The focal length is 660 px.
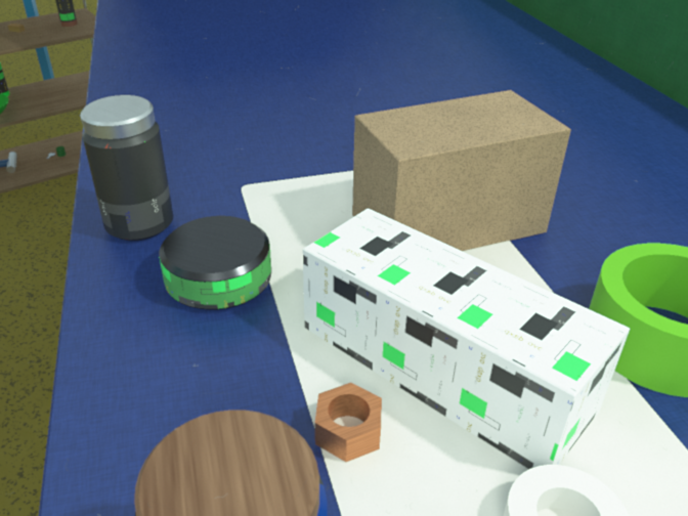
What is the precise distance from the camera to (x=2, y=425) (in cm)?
136.3

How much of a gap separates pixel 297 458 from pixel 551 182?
1.203 feet

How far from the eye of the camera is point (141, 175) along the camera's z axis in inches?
20.75

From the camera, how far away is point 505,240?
1.867ft

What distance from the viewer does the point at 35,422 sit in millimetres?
1372

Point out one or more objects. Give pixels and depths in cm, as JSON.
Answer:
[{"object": "box", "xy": [461, 168], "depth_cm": 50.6}, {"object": "nut", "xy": [348, 405], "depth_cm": 40.9}, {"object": "jar", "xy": [127, 167], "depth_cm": 51.7}]

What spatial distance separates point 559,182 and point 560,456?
1.125 ft

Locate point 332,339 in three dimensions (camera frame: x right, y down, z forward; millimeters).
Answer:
(-8, 57, 461)

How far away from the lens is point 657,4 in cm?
85.9

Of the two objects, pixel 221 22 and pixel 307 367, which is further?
pixel 221 22

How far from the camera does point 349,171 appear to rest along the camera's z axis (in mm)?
667

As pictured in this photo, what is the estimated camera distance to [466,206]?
0.530 meters

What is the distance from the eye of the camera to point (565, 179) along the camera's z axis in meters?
0.660

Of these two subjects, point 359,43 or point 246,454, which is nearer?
point 246,454

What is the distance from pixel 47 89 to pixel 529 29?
1.796 meters

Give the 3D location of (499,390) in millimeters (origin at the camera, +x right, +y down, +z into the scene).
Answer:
(86, 74, 373)

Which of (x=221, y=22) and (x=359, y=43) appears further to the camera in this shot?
(x=221, y=22)

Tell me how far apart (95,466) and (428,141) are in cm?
32.2
